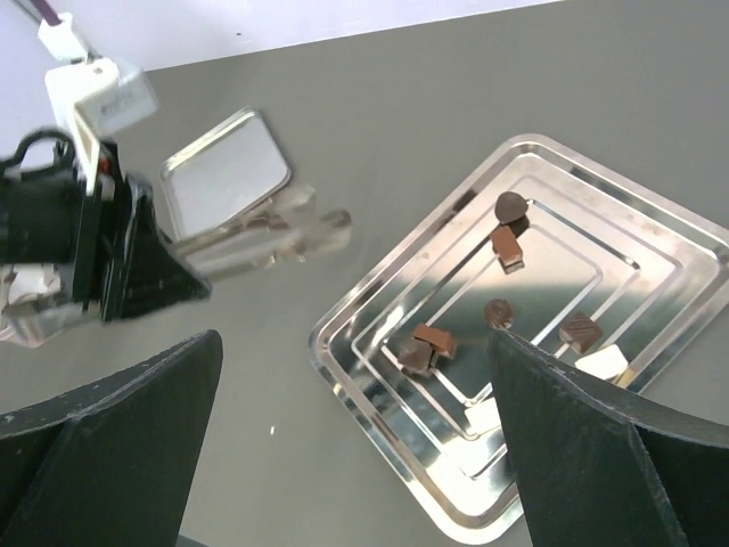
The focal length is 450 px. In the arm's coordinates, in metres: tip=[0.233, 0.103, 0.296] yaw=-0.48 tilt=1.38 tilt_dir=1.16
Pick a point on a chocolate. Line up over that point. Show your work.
Chocolate: at (507, 247)
Spot straight below the gripper: (470, 447)
Offset right in the image ≈ 0.058 m
Offset up in the image ≈ 0.178 m
Image right, in the arm's axes = (cos(yaw), sin(yaw)) = (cos(-0.48), sin(-0.48)) = (0.887, -0.462)
Image up, in the arm's axes = (-sin(yaw), cos(yaw)) = (0.462, 0.887)
Move = offset right × image right + offset up × image up = 0.058 × (0.887, -0.462) + 0.178 × (0.462, 0.887) = (0.134, 0.131) m
Goal = tip + move = (0.233, 0.103) + (0.134, 0.131) = (0.367, 0.234) m
Length of the move = √(0.134² + 0.131²) = 0.187 m
Lined up before moving (within 0.02 m)? 0.187 ≥ 0.02, so no
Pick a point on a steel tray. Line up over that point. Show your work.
Steel tray: at (615, 188)
Spot straight below the gripper: (470, 447)
Offset right in the image ≈ 0.168 m
Offset up in the image ≈ 0.227 m
Image right, in the arm's axes = (cos(yaw), sin(yaw)) = (cos(-0.48), sin(-0.48)) = (0.887, -0.462)
Image up, in the arm's axes = (-sin(yaw), cos(yaw)) = (0.462, 0.887)
Move = offset right × image right + offset up × image up = 0.168 × (0.887, -0.462) + 0.227 × (0.462, 0.887) = (0.254, 0.124) m
Goal = tip + move = (0.233, 0.103) + (0.254, 0.124) = (0.487, 0.227) m
Length of the move = √(0.254² + 0.124²) = 0.283 m
Lined up before moving (within 0.02 m)? 0.283 ≥ 0.02, so no
